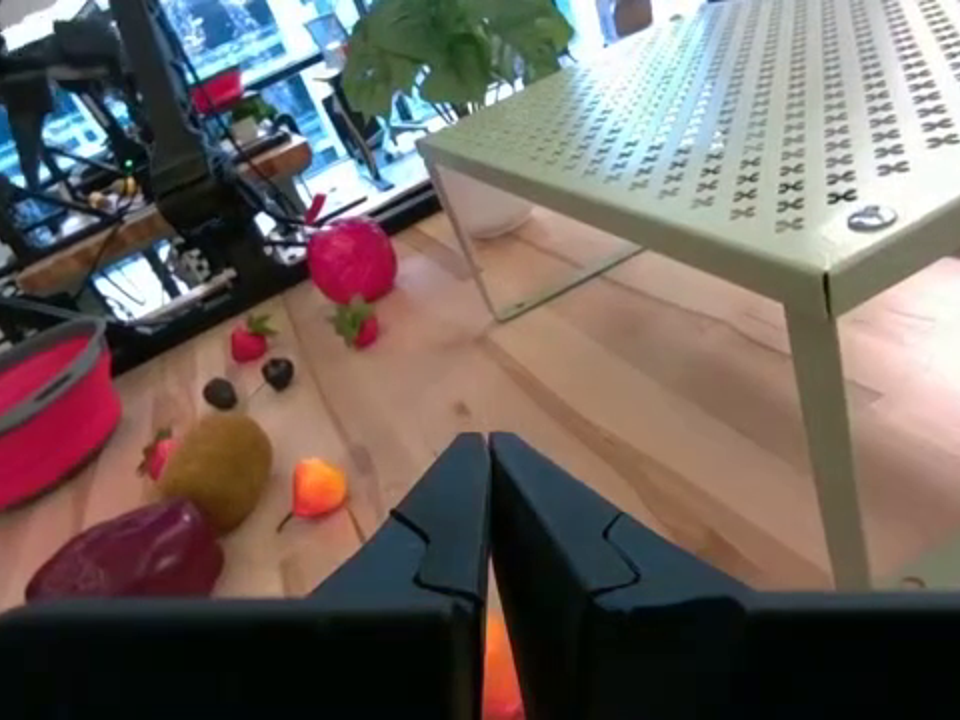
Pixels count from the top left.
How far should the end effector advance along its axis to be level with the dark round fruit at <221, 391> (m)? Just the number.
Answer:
0.373
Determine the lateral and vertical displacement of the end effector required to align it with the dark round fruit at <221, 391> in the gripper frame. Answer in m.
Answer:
left: 0.180, then down: 0.151
